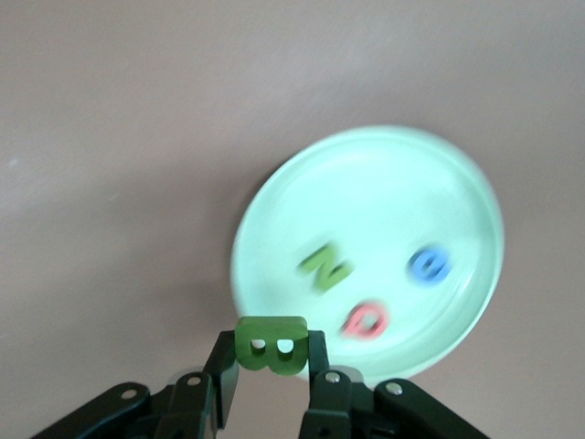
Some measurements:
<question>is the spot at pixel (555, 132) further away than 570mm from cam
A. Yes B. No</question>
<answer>B</answer>
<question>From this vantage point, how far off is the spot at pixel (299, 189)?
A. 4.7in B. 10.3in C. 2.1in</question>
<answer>B</answer>
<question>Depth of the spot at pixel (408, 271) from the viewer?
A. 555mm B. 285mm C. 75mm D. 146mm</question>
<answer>B</answer>
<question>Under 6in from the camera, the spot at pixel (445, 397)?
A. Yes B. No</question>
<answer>B</answer>
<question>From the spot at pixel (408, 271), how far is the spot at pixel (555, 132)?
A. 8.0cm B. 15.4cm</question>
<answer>B</answer>
